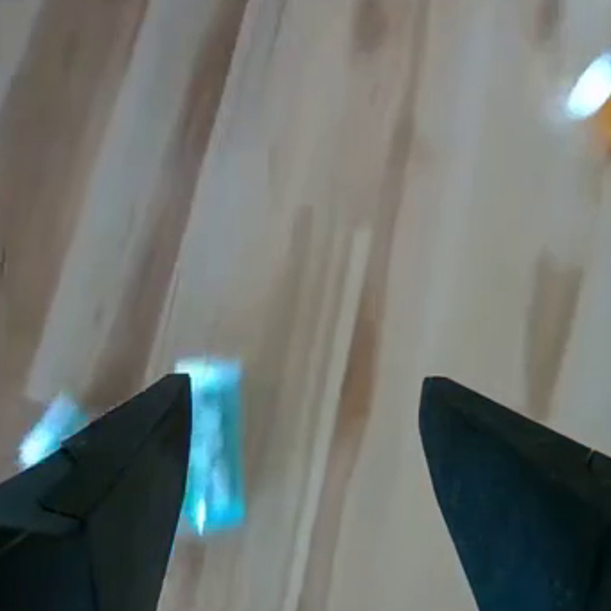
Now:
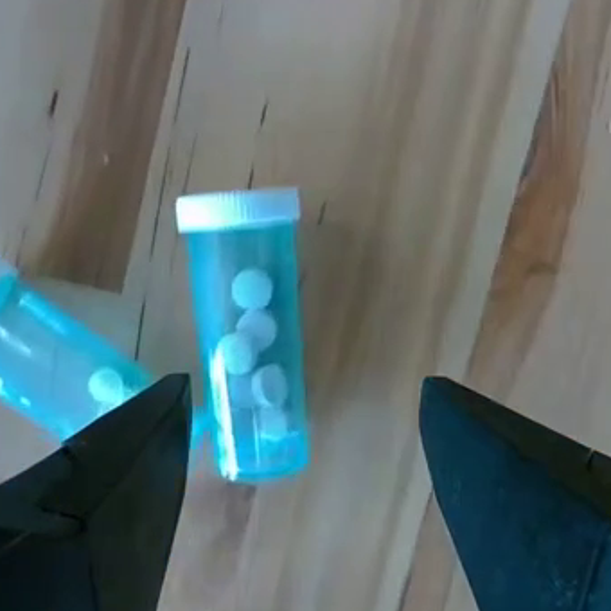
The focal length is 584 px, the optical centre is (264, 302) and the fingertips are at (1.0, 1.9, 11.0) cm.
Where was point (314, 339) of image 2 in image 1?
[243, 449]
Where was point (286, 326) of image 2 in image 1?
[229, 438]
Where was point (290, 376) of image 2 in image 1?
[232, 466]
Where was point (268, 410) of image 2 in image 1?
[219, 489]
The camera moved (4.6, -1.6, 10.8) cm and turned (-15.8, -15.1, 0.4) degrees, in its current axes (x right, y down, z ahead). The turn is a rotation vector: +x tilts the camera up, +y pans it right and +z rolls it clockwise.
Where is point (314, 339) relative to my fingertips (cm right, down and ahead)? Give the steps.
In image 1: (243, 449)
Lens distortion: small
Without the rotation = (243, 449) rotated by (15.8, 15.1, -0.4) degrees = (399, 285)
Parallax in x = 399 - 314 = 85 px
Pixels from centre = 399 - 264 = 135 px
Depth = (focal length * move right - pixels from centre * move ahead) / parallax = (584 * 4.6 - 135 * 10.8) / 85 = (2686.4 - 1458) / 85 = 1228.4 / 85 = 14.5 cm
Right of the camera = (x - centre x) * depth / focal length = (314 - 264) * 14.5 / 584 = 1.2 cm
Down from the camera = (y - centre y) * depth / focal length = (339 - 302) * 14.5 / 584 = 0.9 cm
From the fingertips = (right, down, depth) - fingertips = (1.2, 0.9, 14.5) - (1.0, 1.9, 11.0) = (0.2, -1.0, 3.5) cm
Would the fingertips close on that exact spot? no
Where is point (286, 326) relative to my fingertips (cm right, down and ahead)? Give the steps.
In image 1: (229, 438)
Lens distortion: small
Without the rotation = (229, 438) rotated by (15.8, 15.1, -0.4) degrees = (385, 274)
Parallax in x = 385 - 286 = 99 px
Pixels from centre = 385 - 264 = 121 px
Depth = (focal length * move right - pixels from centre * move ahead) / parallax = (584 * 4.6 - 121 * 10.8) / 99 = (2686.4 - 1306.8) / 99 = 1379.6 / 99 = 13.9 cm
Right of the camera = (x - centre x) * depth / focal length = (286 - 264) * 13.9 / 584 = 0.5 cm
Down from the camera = (y - centre y) * depth / focal length = (326 - 302) * 13.9 / 584 = 0.6 cm
From the fingertips = (right, down, depth) - fingertips = (0.5, 0.6, 13.9) - (1.0, 1.9, 11.0) = (-0.5, -1.3, 2.9) cm
Would the fingertips close on that exact spot? no
